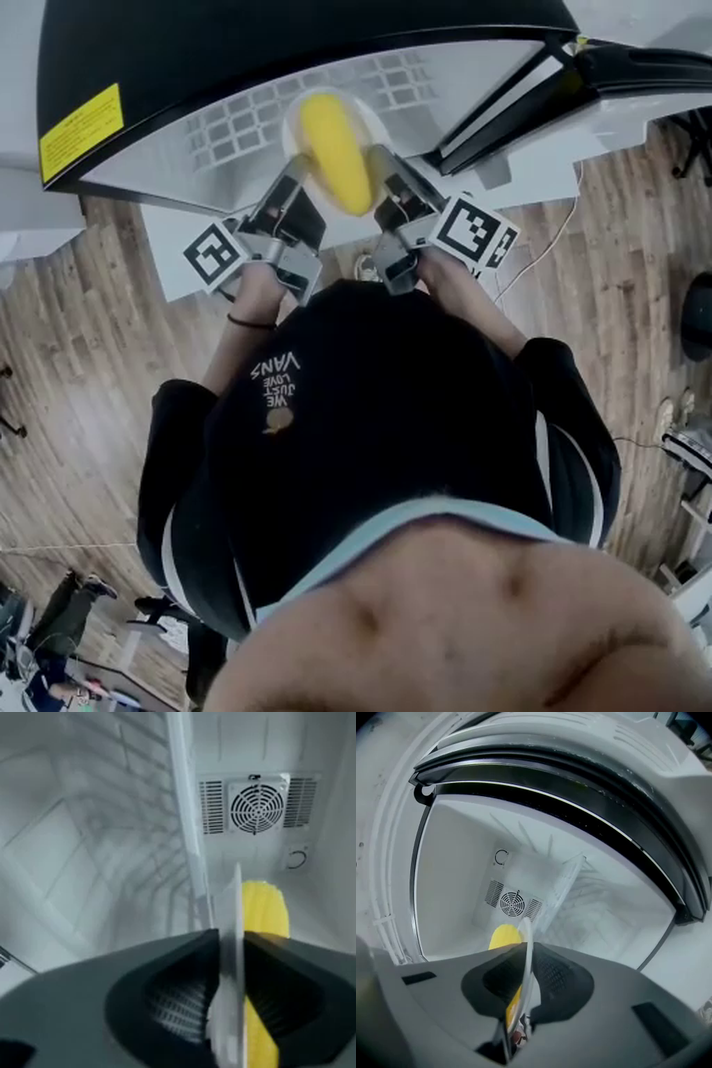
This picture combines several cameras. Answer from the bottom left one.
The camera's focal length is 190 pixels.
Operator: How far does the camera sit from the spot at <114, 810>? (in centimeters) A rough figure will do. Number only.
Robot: 28
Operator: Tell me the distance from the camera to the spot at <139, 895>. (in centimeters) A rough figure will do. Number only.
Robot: 41
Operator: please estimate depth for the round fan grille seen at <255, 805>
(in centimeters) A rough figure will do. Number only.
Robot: 24
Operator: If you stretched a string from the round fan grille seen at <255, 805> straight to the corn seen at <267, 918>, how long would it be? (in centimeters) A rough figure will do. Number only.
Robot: 17
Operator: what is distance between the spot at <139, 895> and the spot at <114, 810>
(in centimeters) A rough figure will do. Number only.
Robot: 18
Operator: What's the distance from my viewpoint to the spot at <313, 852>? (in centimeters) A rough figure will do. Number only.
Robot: 31
